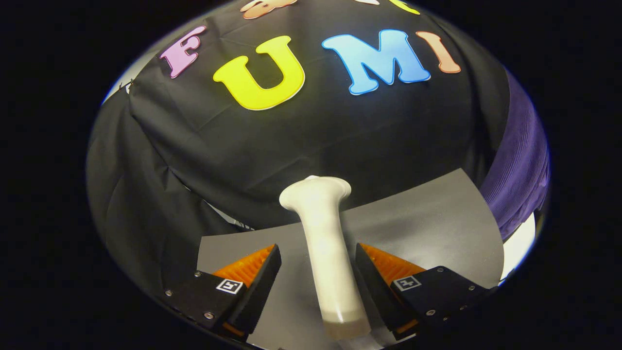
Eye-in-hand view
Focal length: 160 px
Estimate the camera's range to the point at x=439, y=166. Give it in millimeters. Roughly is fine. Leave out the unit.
651
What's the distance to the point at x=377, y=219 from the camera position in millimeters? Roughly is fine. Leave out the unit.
185
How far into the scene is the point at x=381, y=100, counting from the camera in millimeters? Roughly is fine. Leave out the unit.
476
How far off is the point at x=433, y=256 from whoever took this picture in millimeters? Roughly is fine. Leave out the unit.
119
